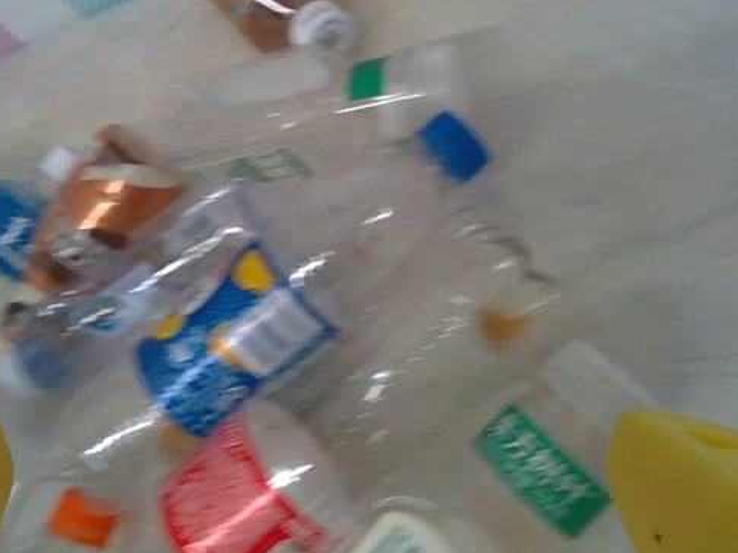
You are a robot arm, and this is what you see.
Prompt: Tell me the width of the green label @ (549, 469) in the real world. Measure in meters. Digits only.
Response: 0.019

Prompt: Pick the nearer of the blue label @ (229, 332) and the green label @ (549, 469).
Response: green label

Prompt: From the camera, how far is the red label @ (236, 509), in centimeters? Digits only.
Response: 20.6

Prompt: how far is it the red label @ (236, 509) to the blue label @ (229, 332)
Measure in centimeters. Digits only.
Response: 6.6

